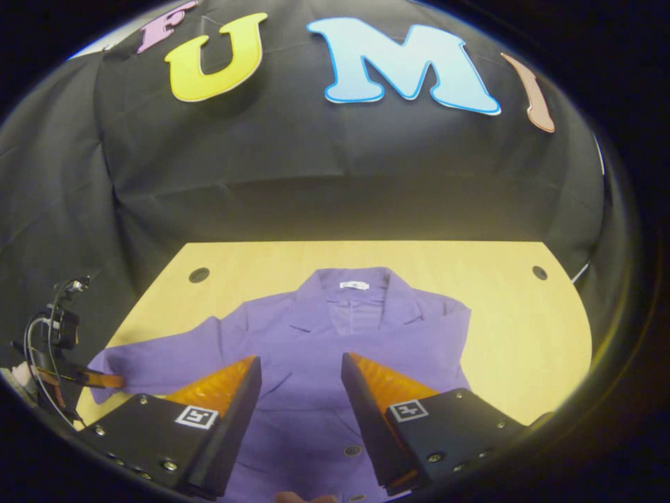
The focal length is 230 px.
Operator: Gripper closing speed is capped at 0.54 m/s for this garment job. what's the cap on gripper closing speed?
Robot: 0.54 m/s
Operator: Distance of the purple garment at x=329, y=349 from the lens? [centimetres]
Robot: 30.0 cm
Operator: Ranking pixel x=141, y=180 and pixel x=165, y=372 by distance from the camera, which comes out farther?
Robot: pixel x=141, y=180
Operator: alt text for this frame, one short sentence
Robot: A gripper's two jaws reach over a purple jacket on a light wood table, with colorful letters on a black backdrop.
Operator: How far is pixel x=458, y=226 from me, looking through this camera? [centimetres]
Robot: 51.1 cm
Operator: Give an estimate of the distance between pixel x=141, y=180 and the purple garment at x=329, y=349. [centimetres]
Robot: 76.8 cm
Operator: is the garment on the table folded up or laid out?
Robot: Laid out, mostly flat
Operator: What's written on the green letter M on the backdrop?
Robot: The M is light blue, not green, and there's no visible writing on it.
